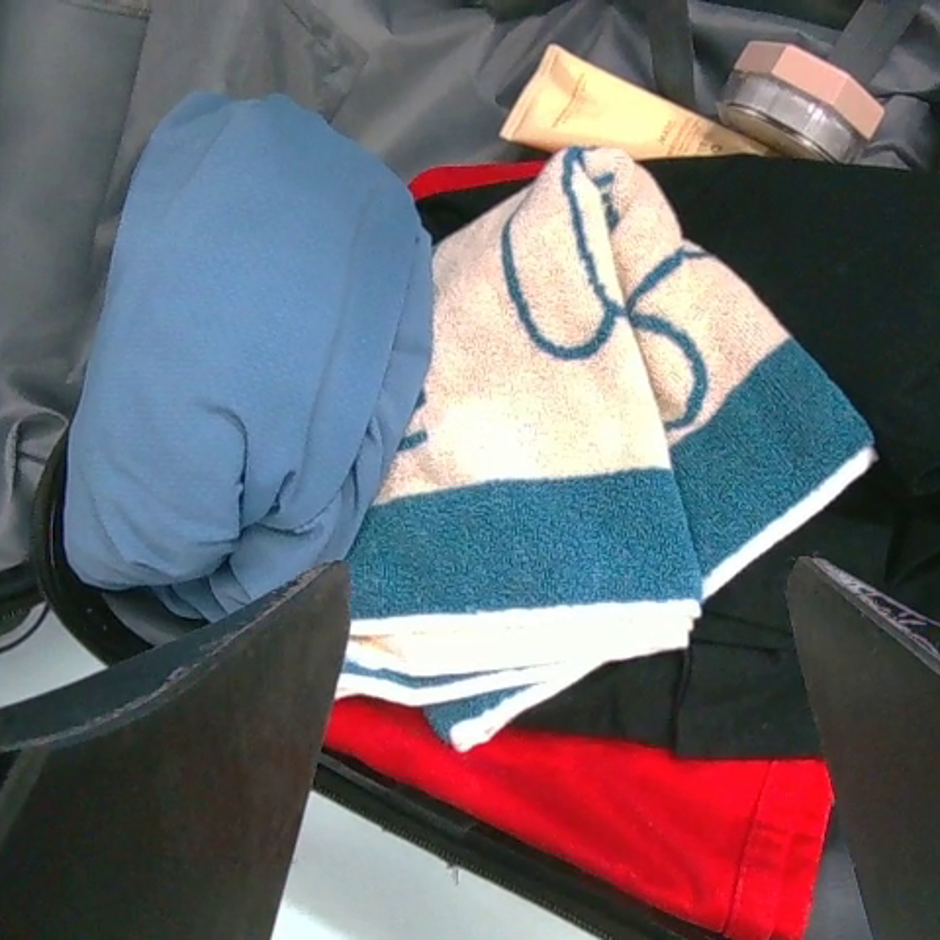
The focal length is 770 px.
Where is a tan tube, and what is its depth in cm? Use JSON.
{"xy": [600, 108], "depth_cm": 35.9}
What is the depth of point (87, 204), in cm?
33.8
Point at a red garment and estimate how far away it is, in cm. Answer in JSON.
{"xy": [608, 823], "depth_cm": 25.5}
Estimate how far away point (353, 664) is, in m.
0.274
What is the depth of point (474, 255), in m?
0.296
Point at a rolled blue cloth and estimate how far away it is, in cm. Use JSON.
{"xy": [259, 331], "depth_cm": 24.1}
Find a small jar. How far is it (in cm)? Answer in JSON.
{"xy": [796, 93], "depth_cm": 29.9}
